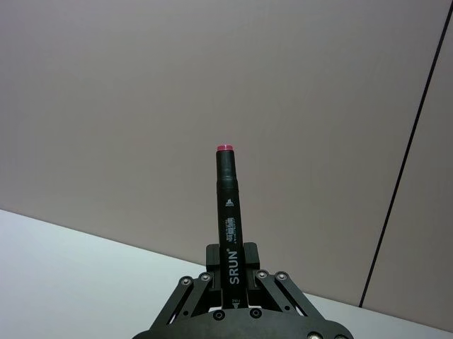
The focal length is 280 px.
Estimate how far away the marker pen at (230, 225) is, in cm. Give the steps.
Real size ≈ 1.3 cm
Edge pixels: (218, 227), (241, 225)
Size in the image = √((241 - 218)² + (227 - 225)²) = 23 px
Depth = focal length · real size / size in the image = 280 · 1.3 / 23 = 15.8 cm
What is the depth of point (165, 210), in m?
0.522
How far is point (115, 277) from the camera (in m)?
0.458
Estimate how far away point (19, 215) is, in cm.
61.3
